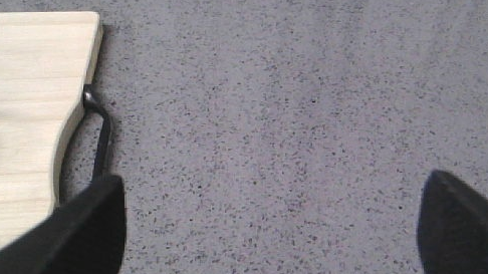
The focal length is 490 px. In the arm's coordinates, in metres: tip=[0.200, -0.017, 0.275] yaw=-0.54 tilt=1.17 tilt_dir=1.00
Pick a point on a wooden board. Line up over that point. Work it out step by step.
Wooden board: at (26, 64)
Spot straight below the gripper: below the picture
Error right in the picture ~ -0.171 m
Error up in the picture ~ 0.203 m
Picture right, in the arm's axes = (cos(yaw), sin(yaw)) = (cos(-0.54), sin(-0.54)) = (0.858, -0.514)
Picture up, in the arm's axes = (-sin(yaw), cos(yaw)) = (0.514, 0.858)
Move = error right * picture right + error up * picture up = -0.171 * (0.858, -0.514) + 0.203 * (0.514, 0.858) = (-0.042, 0.262) m
Target = tip + move = (0.200, -0.017) + (-0.042, 0.262) = (0.158, 0.245) m
Length of the move = sqrt((-0.042)**2 + 0.262**2) = 0.265 m
Lined up already (within 0.02 m)? 0.265 >= 0.02, so no
